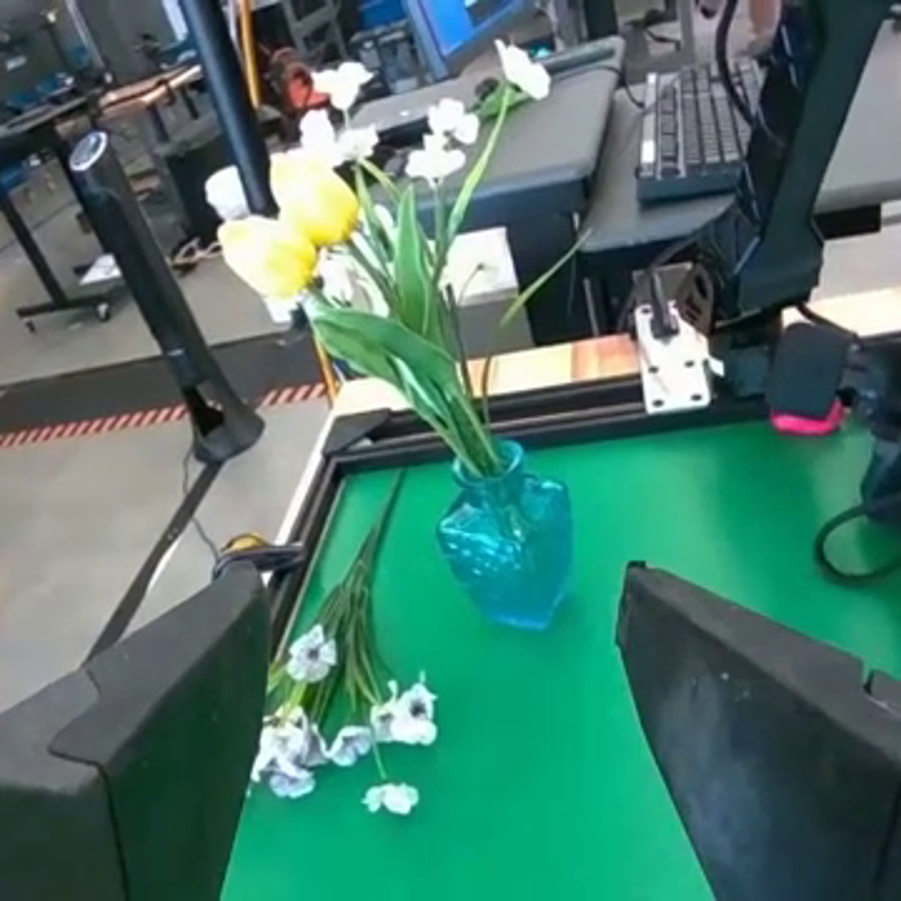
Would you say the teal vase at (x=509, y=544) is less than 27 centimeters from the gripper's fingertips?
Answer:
no
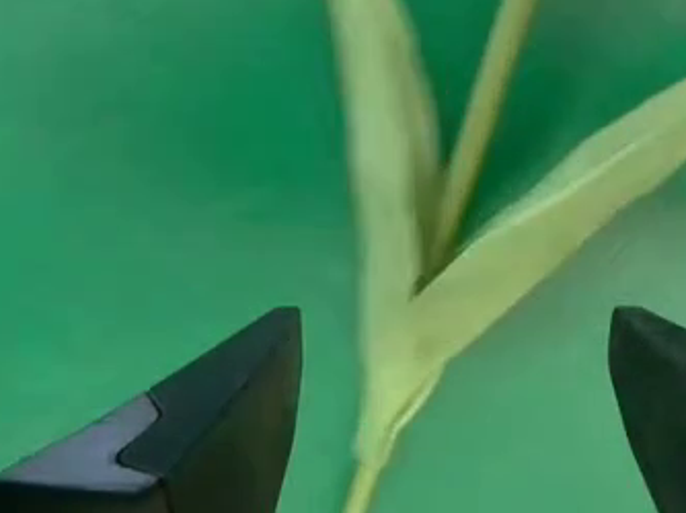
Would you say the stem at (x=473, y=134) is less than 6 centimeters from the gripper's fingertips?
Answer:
yes
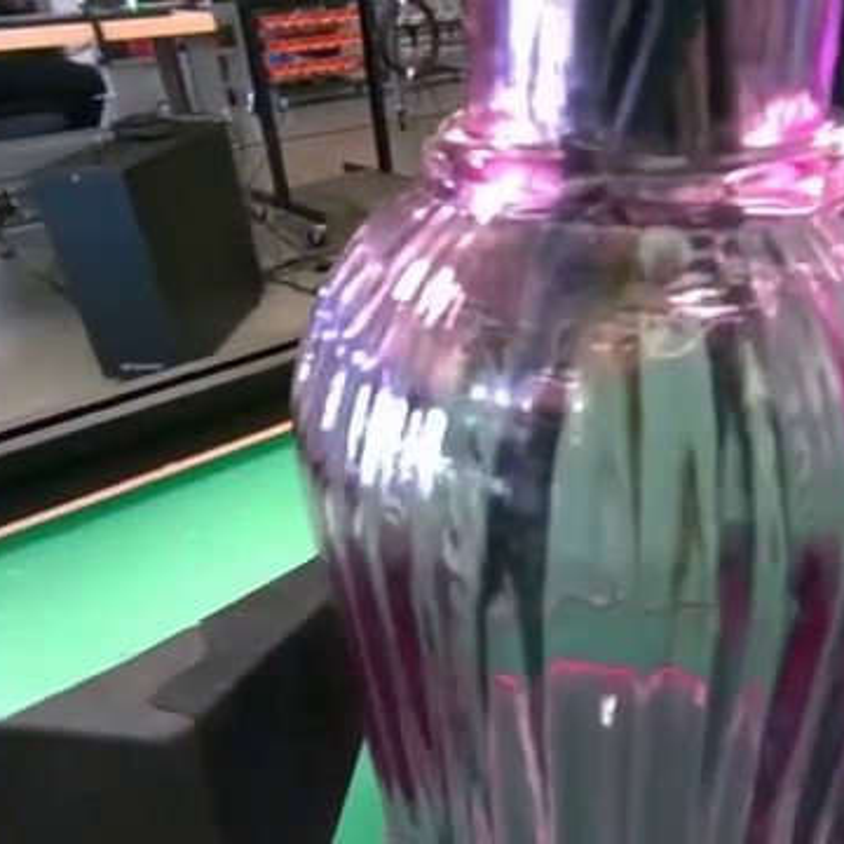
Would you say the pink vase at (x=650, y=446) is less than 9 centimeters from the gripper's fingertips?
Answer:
yes
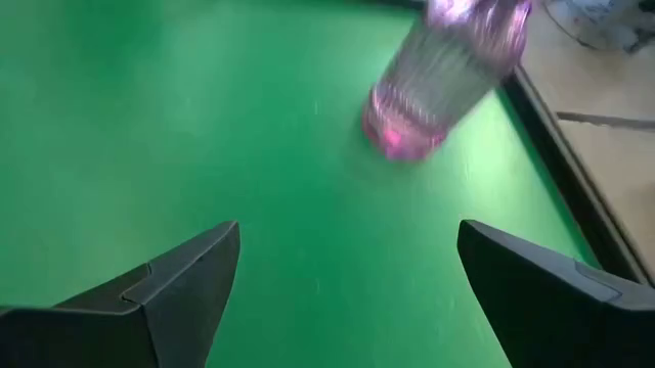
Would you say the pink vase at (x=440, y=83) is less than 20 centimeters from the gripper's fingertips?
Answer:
yes
